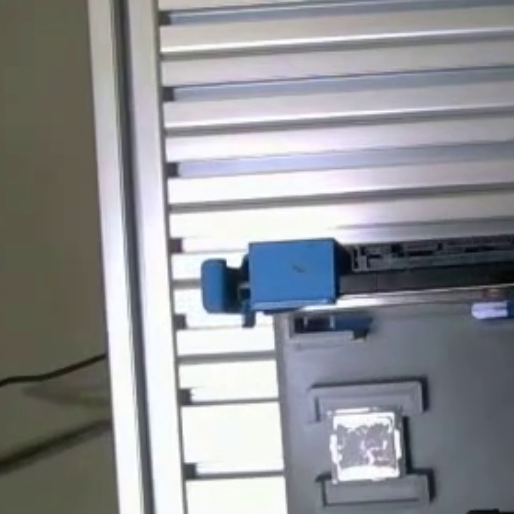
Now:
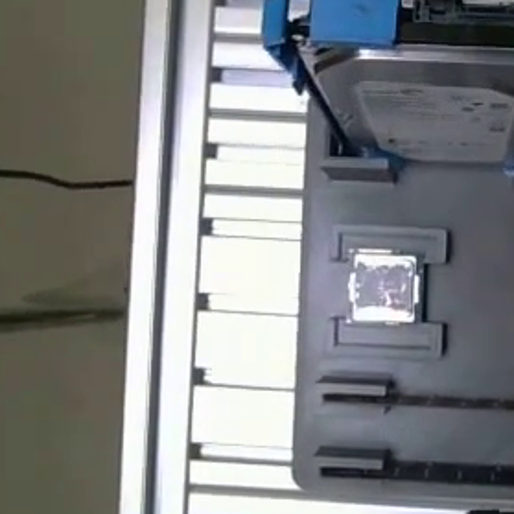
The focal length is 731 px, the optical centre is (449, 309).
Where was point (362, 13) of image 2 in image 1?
[299, 273]
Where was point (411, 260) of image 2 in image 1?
[389, 416]
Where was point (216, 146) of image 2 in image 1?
[184, 316]
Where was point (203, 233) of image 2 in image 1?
[182, 403]
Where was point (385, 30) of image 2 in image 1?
[325, 287]
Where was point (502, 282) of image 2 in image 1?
[481, 423]
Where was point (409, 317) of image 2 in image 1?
[394, 472]
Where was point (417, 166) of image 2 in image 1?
[385, 319]
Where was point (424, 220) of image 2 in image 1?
[398, 373]
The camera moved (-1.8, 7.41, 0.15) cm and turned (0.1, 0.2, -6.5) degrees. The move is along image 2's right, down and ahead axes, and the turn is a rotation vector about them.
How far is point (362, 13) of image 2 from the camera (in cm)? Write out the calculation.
Same point in image 1: (299, 273)
Lens distortion: small
With the camera's turn undone = (299, 273) rotated by (-0.1, -0.2, 6.5) degrees = (301, 257)
Shift in y = 257 − 13 = 244 px
Pixels from centre = 257 − 309 = -52 px
Depth = (focal length × move down − pixels from centre × move ahead) ÷ shift = (731 × 7.41 − (-52) × 0.15) ÷ 244 = (5416.71 − (-7.8)) ÷ 244 = 5424.51 ÷ 244 = 22.2 cm
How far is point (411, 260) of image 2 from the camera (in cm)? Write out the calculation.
Same point in image 1: (389, 416)
Lens distortion: small
With the camera's turn undone = (389, 416) rotated by (-0.1, -0.2, 6.5) degrees = (375, 410)
Shift in y = 410 − 260 = 150 px
Pixels from centre = 410 − 309 = 101 px
Depth = (focal length × move down − pixels from centre × move ahead) ÷ shift = (731 × 7.41 − 101 × 0.15) ÷ 150 = (5416.71 − 15.15) ÷ 150 = 5401.56 ÷ 150 = 36.0 cm
